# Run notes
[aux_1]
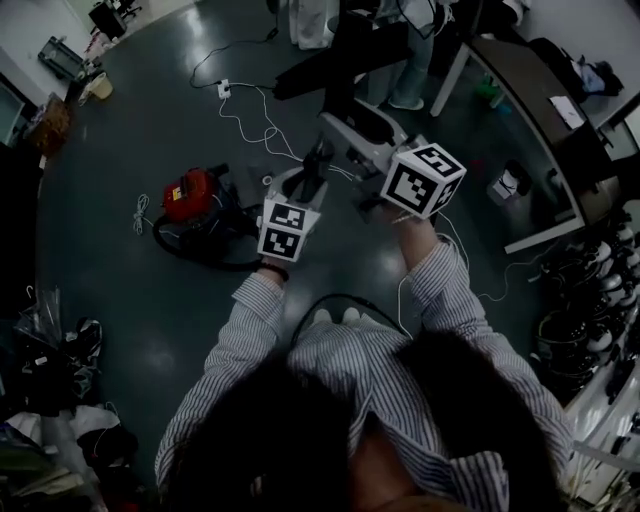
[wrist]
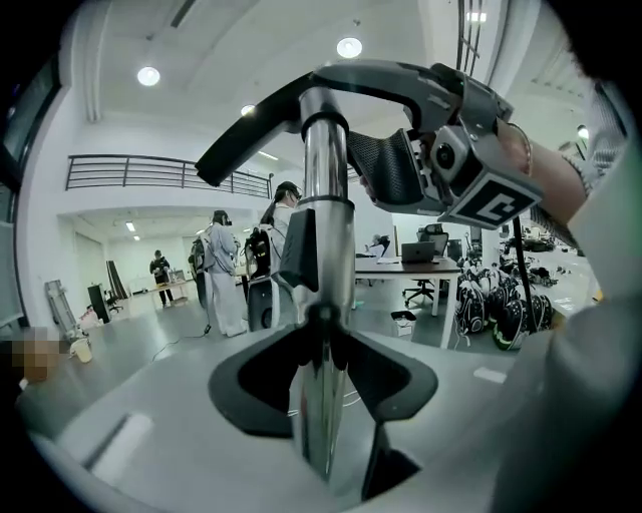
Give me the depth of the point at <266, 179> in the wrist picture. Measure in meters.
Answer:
about 5.52 m
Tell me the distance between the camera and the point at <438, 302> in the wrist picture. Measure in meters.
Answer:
about 1.84 m
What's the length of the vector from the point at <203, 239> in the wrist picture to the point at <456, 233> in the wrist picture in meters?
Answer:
about 7.37 m
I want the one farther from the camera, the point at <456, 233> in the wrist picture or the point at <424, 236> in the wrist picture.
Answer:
the point at <456, 233> in the wrist picture
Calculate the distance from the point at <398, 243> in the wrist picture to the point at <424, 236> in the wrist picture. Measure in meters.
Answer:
about 3.42 m
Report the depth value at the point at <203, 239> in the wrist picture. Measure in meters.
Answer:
about 1.45 m
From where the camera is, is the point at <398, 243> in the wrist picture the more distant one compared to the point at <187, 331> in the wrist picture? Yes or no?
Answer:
yes
